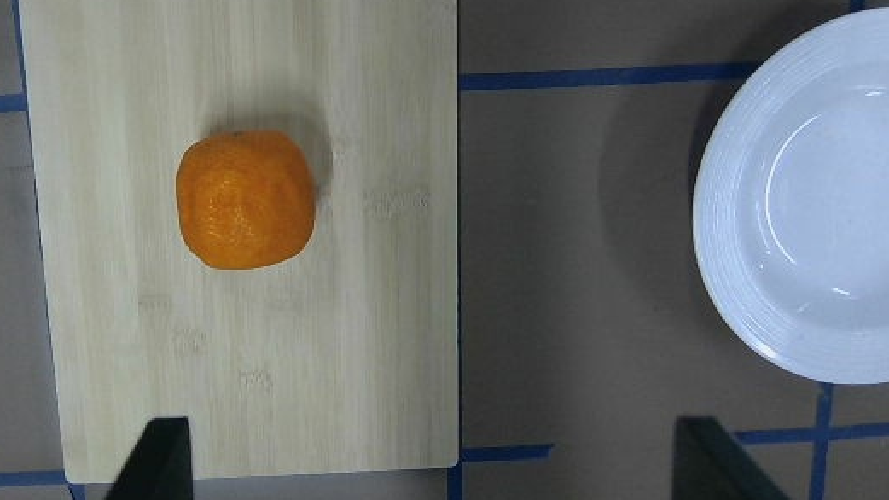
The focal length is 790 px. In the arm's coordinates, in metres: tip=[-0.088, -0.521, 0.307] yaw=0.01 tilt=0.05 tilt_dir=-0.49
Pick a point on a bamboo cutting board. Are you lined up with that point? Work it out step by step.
Bamboo cutting board: at (173, 33)
Where the gripper would land: (366, 184)
Error right in the image ≈ -0.105 m
Error up in the image ≈ 0.088 m
Image right, in the arm's axes = (cos(yaw), sin(yaw)) = (cos(0.01), sin(0.01)) = (1.000, 0.010)
Image up, in the arm's axes = (-sin(yaw), cos(yaw)) = (-0.010, 1.000)
Move = error right × image right + error up × image up = -0.105 × (1.000, 0.010) + 0.088 × (-0.010, 1.000) = (-0.106, 0.087) m
Goal = tip + move = (-0.088, -0.521) + (-0.106, 0.087) = (-0.194, -0.434) m
Length of the move = √((-0.106)² + 0.087²) = 0.137 m
Lined up (within 0.02 m)? 0.137 ≥ 0.02, so no
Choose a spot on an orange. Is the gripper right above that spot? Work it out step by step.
Orange: at (244, 185)
Where the gripper would land: (366, 184)
Error right in the image ≈ -0.061 m
Error up in the image ≈ 0.013 m
Image right, in the arm's axes = (cos(yaw), sin(yaw)) = (cos(0.01), sin(0.01)) = (1.000, 0.010)
Image up, in the arm's axes = (-sin(yaw), cos(yaw)) = (-0.010, 1.000)
Move = error right × image right + error up × image up = -0.061 × (1.000, 0.010) + 0.013 × (-0.010, 1.000) = (-0.061, 0.012) m
Goal = tip + move = (-0.088, -0.521) + (-0.061, 0.012) = (-0.149, -0.509) m
Length of the move = √((-0.061)² + 0.012²) = 0.062 m
Lined up (within 0.02 m)? 0.062 ≥ 0.02, so no
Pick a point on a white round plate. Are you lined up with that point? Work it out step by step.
White round plate: at (801, 176)
Where the gripper would land: (366, 184)
Error right in the image ≈ 0.262 m
Error up in the image ≈ -0.004 m
Image right, in the arm's axes = (cos(yaw), sin(yaw)) = (cos(0.01), sin(0.01)) = (1.000, 0.010)
Image up, in the arm's axes = (-sin(yaw), cos(yaw)) = (-0.010, 1.000)
Move = error right × image right + error up × image up = 0.262 × (1.000, 0.010) + (-0.004) × (-0.010, 1.000) = (0.262, -0.001) m
Goal = tip + move = (-0.088, -0.521) + (0.262, -0.001) = (0.174, -0.522) m
Length of the move = √(0.262² + (-0.001)²) = 0.262 m
Lined up (within 0.02 m)? 0.262 ≥ 0.02, so no
